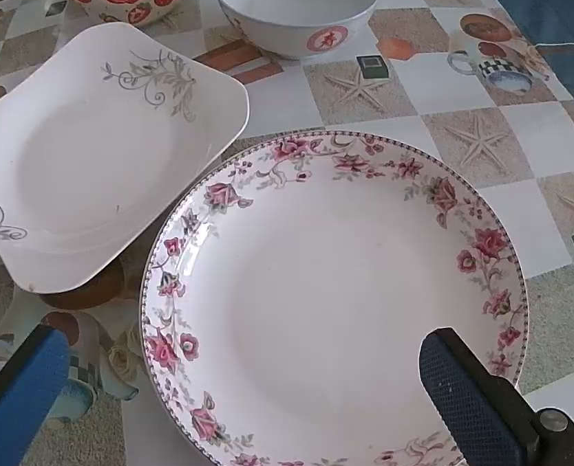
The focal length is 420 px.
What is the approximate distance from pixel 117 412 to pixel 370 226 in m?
0.161

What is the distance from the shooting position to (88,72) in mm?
265

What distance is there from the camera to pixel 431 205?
219mm

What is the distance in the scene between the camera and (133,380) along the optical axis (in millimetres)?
189

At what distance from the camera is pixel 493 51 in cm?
30.2

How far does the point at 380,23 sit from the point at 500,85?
11.0 centimetres

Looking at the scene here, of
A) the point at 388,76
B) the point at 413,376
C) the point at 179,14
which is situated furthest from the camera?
the point at 179,14

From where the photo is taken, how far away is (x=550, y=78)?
290 mm

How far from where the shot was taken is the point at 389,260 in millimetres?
215

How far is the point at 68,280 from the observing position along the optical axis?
18.3 cm

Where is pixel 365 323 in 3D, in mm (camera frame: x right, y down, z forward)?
(38, 44, 200)

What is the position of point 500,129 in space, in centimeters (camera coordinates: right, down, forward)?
(15.1, -6.9, 26.2)

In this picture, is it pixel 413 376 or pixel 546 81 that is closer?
pixel 413 376

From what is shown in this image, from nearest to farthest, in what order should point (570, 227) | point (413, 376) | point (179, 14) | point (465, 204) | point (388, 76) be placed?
1. point (413, 376)
2. point (465, 204)
3. point (570, 227)
4. point (388, 76)
5. point (179, 14)

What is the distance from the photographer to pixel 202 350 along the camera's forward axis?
7.48 inches

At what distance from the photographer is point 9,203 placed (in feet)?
0.723

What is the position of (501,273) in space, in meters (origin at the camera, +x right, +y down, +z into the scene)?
(0.108, 0.022, 0.192)

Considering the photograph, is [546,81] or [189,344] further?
[546,81]

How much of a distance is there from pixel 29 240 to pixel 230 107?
5.42 inches

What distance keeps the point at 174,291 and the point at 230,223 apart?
47mm

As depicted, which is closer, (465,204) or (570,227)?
(465,204)

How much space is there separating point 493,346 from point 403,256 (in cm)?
6.7
